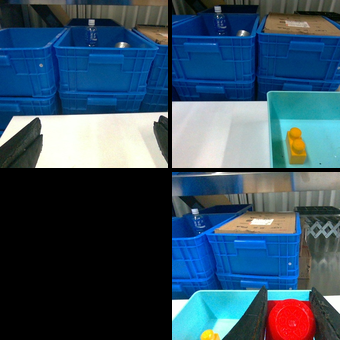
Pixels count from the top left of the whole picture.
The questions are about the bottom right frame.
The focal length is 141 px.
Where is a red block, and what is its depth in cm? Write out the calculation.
Position in the image: (290, 321)
Edge pixels: (267, 319), (314, 319)
Apparent size = 314 - 267 = 47 px
Real size ≈ 2.7 cm
Depth = focal length × real size / apparent size = 141 × 2.7 / 47 = 8.1 cm
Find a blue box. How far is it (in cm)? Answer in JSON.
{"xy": [203, 306], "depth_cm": 37.8}
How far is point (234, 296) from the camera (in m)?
0.37
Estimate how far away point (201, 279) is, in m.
0.50
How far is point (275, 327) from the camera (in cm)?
7.3
